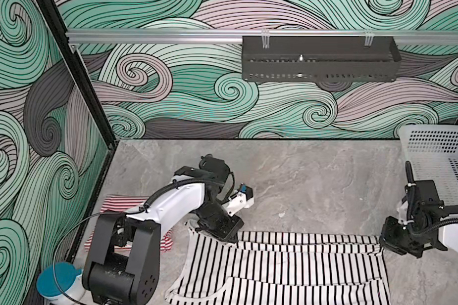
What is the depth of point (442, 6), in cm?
92.2
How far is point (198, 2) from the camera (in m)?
0.917
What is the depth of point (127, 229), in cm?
54.6
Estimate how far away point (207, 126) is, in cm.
122.3
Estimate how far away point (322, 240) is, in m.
0.977
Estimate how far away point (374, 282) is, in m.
0.897
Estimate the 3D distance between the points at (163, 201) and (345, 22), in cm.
69.2
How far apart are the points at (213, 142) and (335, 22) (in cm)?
54.8
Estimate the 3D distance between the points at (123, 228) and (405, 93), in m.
0.937
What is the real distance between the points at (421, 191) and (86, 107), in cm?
99.0
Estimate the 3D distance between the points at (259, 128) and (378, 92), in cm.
40.5
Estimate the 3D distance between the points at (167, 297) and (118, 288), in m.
0.395
